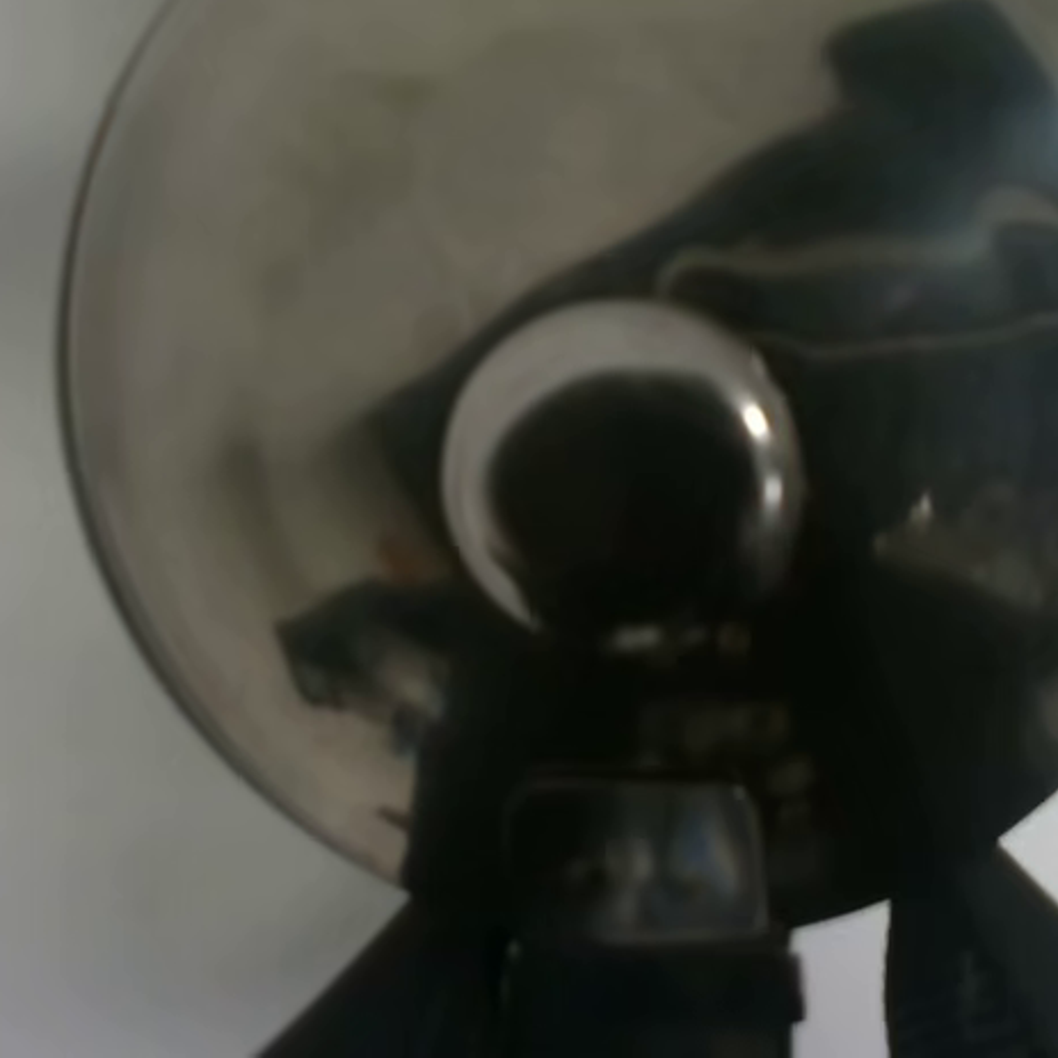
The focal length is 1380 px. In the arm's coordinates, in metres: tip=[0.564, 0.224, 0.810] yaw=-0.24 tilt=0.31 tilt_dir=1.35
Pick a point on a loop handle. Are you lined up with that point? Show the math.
Loop handle: pixel (624, 469)
Going straight down, the gripper lands at: (726, 854)
Error right in the picture ≈ -0.008 m
Error up in the picture ≈ 0.036 m
Picture right, in the arm's axes = (cos(yaw), sin(yaw)) = (cos(-0.24), sin(-0.24)) = (0.971, -0.238)
Picture up, in the arm's axes = (-sin(yaw), cos(yaw)) = (0.238, 0.971)
Move = error right · picture right + error up · picture up = -0.008 · (0.971, -0.238) + 0.036 · (0.238, 0.971) = (0.001, 0.037) m
Goal = tip + move = (0.564, 0.224) + (0.001, 0.037) = (0.565, 0.261) m
Distance to move = √(0.001² + 0.037²) = 0.037 m
Lined up (within 0.02 m)? 0.037 ≥ 0.02, so no
